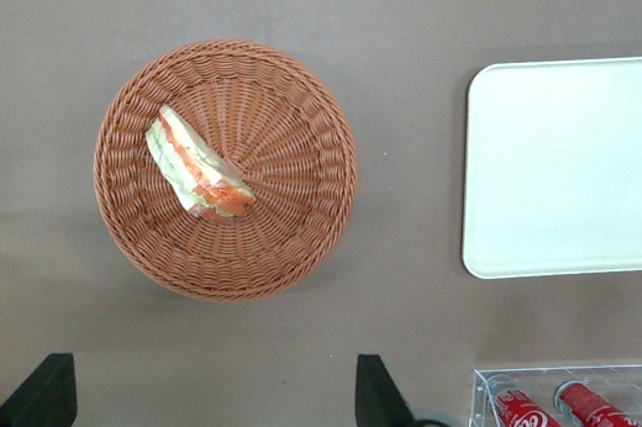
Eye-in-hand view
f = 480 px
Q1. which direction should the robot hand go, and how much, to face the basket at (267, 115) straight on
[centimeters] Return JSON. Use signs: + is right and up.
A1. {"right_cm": 2.9, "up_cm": 9.4}

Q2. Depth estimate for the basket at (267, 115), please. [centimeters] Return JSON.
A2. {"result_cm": 56.3}

